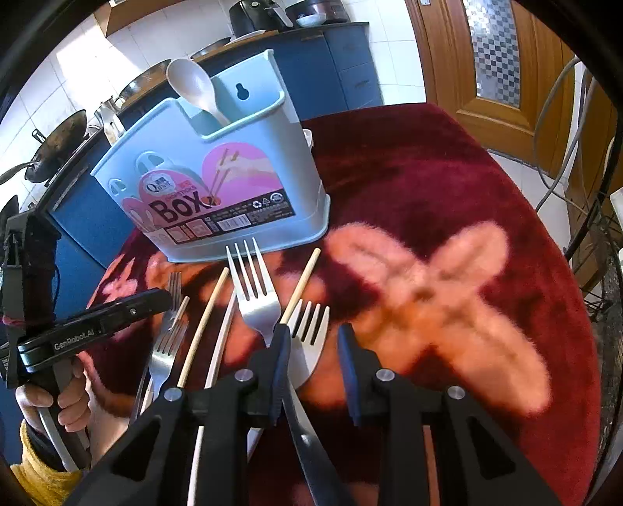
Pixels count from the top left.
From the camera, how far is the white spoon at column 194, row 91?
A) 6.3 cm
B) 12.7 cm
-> B
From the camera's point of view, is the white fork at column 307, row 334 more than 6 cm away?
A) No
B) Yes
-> B
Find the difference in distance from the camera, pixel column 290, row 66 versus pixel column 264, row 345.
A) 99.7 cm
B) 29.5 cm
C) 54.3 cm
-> C
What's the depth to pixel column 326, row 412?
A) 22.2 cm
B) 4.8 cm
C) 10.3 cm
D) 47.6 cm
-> C
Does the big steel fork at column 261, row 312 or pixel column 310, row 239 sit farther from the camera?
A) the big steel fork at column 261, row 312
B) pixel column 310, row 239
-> B
